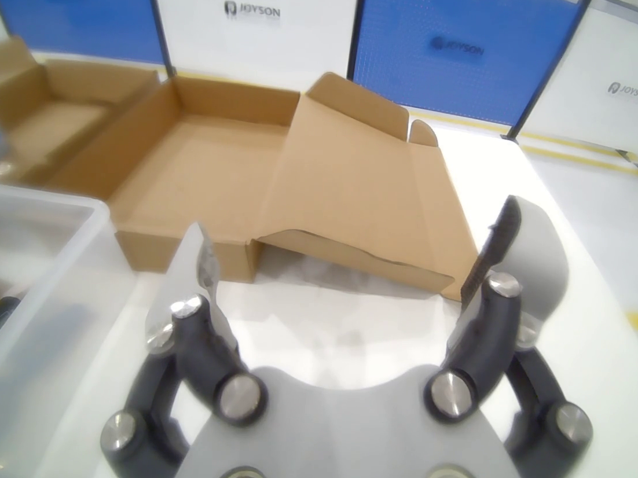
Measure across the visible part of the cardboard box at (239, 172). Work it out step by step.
Physical span ≈ 49.1 cm
Endpoints: (73, 159), (454, 191)
Span in pixels = √((454 - 73)² + (191 - 159)²) = 382 px
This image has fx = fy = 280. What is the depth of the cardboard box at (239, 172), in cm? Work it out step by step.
Depth = focal length · physical span / span in pixels = 280 · 49.1 / 382 = 36.0 cm
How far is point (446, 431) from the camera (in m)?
0.052
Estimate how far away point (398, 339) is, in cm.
27.0
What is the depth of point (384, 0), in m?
1.845
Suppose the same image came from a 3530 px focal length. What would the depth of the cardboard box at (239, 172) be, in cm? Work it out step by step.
Depth = focal length · physical span / span in pixels = 3530 · 49.1 / 382 = 453.7 cm
